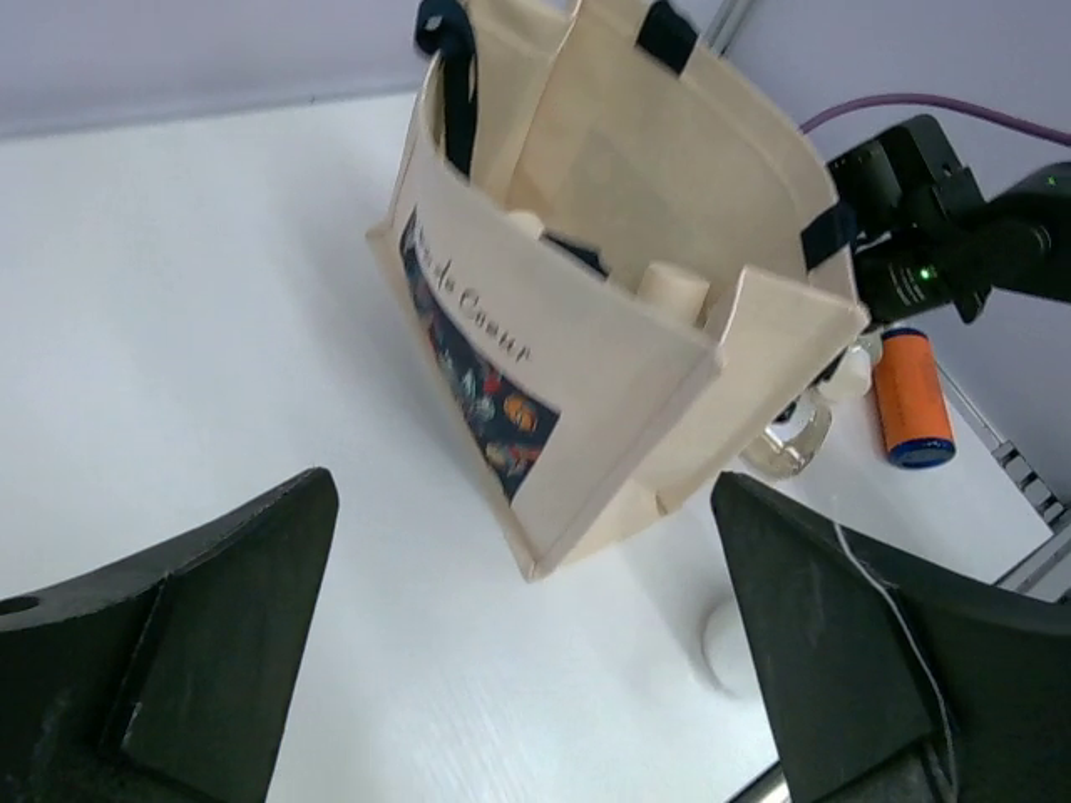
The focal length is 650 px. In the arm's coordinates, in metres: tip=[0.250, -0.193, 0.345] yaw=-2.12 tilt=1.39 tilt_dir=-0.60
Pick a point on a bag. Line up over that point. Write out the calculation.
Bag: pixel (670, 201)
Spot straight below the gripper: (395, 676)
Offset right in the picture ≈ 0.149 m
Offset up in the picture ≈ 0.309 m
Picture right, in the arm's axes = (cos(yaw), sin(yaw)) = (cos(-2.12), sin(-2.12)) = (-0.522, -0.853)
Picture up, in the arm's axes = (-sin(yaw), cos(yaw)) = (0.853, -0.522)
Move = offset right * picture right + offset up * picture up = 0.149 * (-0.522, -0.853) + 0.309 * (0.853, -0.522) = (0.186, -0.288) m
Target = tip + move = (0.250, -0.193) + (0.186, -0.288) = (0.436, -0.481) m
Length of the move = sqrt(0.186^2 + (-0.288)^2) = 0.343 m
Already lined up (within 0.02 m)? 0.343 >= 0.02, so no
